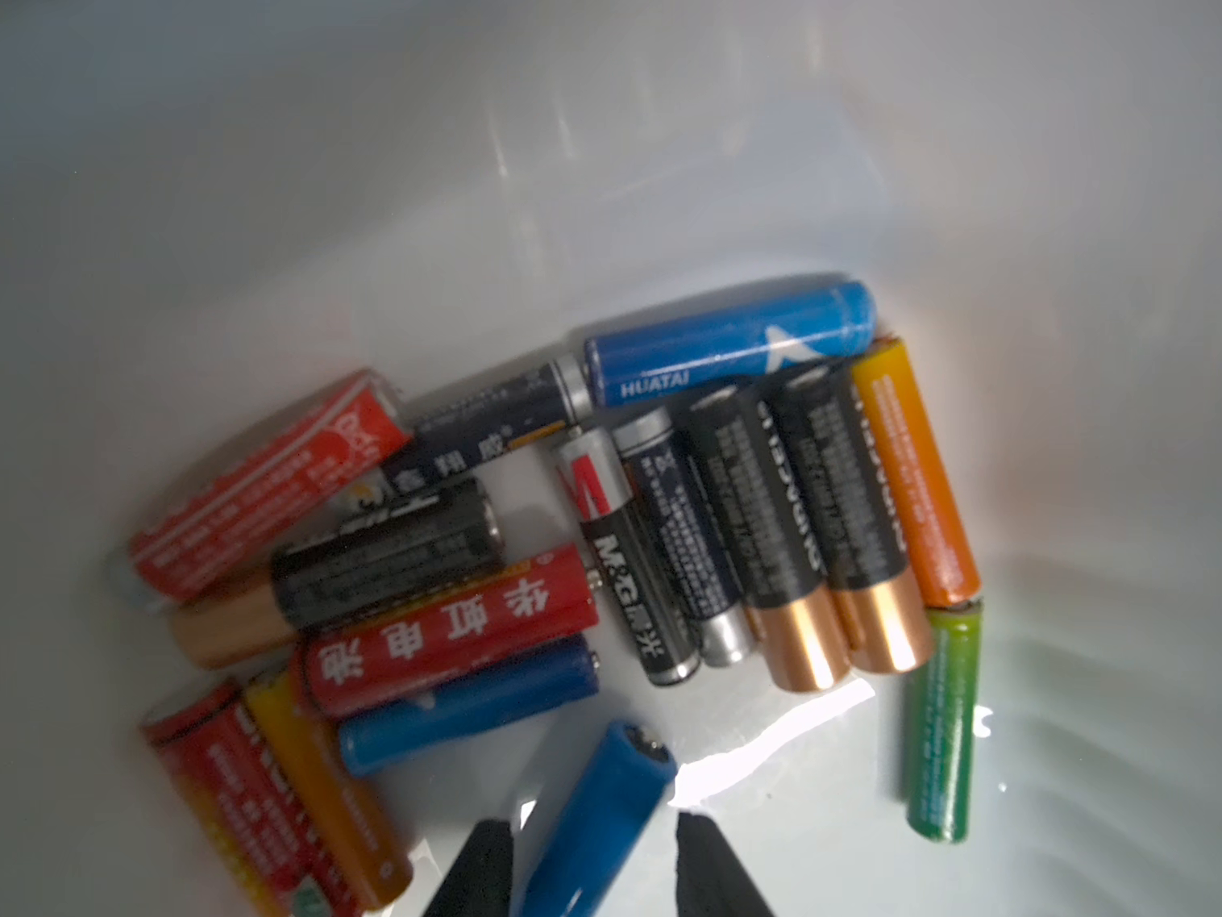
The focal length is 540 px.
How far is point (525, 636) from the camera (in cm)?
8.6
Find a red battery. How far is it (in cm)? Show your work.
Location: (478, 623)
Opposite edges: (301, 690), (589, 581)
Apparent span = √((589 − 301)² + (690 − 581)²) = 308 px
Actual span ≈ 4.8 cm
Depth = focal length × actual span ÷ apparent span = 540 × 4.8 ÷ 308 = 8.4 cm
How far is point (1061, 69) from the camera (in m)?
0.079
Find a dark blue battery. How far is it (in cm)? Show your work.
Location: (618, 794)
Opposite edges: (553, 833), (619, 871)
Apparent span = √((619 − 553)² + (871 − 833)²) = 76 px
Actual span ≈ 1.2 cm
Depth = focal length × actual span ÷ apparent span = 540 × 1.2 ÷ 76 = 8.5 cm
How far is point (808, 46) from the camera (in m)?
0.078
